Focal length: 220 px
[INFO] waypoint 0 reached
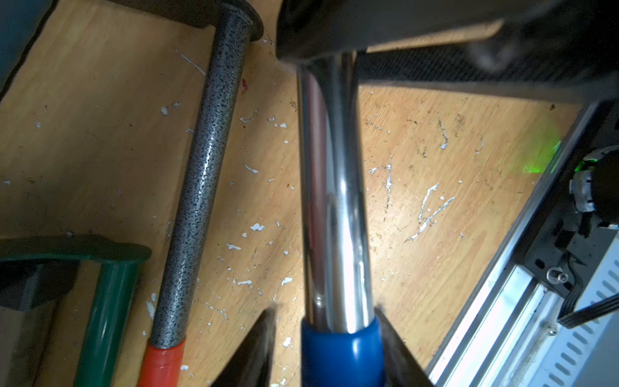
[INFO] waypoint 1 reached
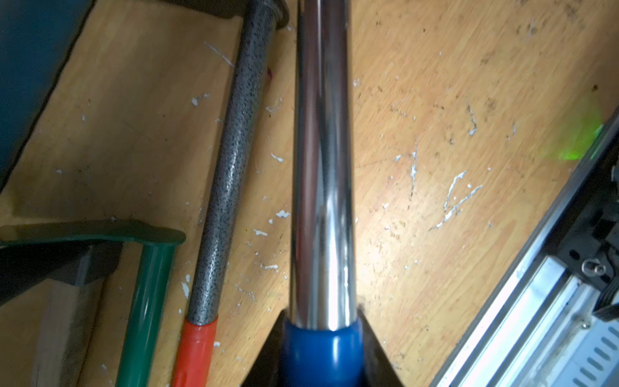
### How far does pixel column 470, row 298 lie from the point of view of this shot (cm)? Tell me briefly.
20.0 centimeters from the camera.

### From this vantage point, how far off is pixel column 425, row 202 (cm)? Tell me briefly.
It's 19.2 centimeters away.

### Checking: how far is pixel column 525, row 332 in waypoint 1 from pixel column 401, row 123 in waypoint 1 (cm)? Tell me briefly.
21.5 centimeters

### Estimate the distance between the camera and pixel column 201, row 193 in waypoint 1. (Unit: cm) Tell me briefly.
Looks like 18.4 centimeters.

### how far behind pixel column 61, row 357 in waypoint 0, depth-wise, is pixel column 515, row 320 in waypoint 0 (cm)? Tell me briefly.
Something like 3.6 centimeters.

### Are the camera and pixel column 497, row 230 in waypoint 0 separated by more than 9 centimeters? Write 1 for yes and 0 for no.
1

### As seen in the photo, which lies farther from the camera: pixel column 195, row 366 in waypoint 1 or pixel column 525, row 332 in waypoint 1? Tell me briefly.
Pixel column 525, row 332 in waypoint 1 sits farther back.

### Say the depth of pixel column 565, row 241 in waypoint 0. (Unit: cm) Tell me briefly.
Depth: 19.1 centimeters.

